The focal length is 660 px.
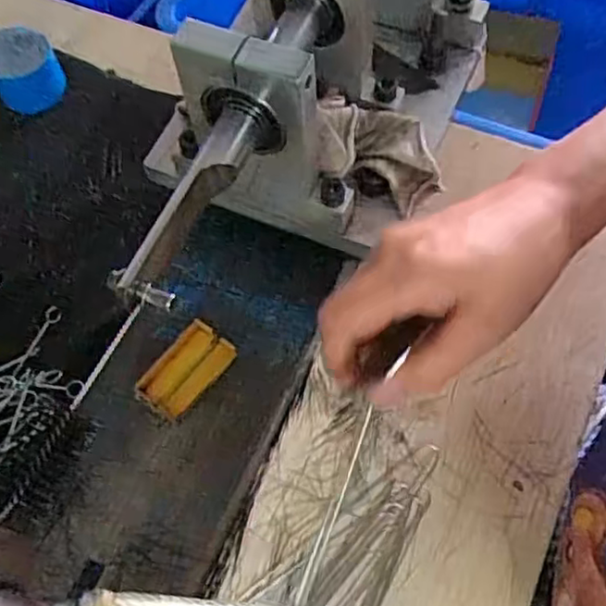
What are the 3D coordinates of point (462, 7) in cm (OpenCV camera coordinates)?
(8.9, -16.5, 38.4)

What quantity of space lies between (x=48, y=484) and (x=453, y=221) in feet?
0.80

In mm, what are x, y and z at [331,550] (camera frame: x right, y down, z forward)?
(16, 137, 361)

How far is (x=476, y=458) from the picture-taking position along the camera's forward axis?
380mm

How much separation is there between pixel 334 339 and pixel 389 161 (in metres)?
0.12

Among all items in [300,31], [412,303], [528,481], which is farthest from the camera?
[528,481]

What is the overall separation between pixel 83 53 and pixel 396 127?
30.2 centimetres

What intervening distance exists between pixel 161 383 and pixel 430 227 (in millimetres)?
163

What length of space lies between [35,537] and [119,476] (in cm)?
5.0

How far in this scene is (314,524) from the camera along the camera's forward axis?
0.37 meters

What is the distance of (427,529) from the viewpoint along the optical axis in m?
0.36

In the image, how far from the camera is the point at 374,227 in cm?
35.1

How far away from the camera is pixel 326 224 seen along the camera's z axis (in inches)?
13.73

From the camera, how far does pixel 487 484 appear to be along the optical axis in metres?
0.37

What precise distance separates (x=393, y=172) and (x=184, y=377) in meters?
0.15

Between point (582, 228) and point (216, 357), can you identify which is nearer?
point (582, 228)

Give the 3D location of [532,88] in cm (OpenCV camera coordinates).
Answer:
(30.8, -28.7, 91.4)

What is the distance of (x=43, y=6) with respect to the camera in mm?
537

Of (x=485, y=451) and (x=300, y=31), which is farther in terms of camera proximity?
(x=485, y=451)

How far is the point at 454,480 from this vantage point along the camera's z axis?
375 millimetres

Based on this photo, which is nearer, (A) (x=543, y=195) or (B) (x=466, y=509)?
(A) (x=543, y=195)

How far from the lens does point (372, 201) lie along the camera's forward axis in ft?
1.17

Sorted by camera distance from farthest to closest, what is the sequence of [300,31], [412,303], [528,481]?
[528,481] > [300,31] > [412,303]
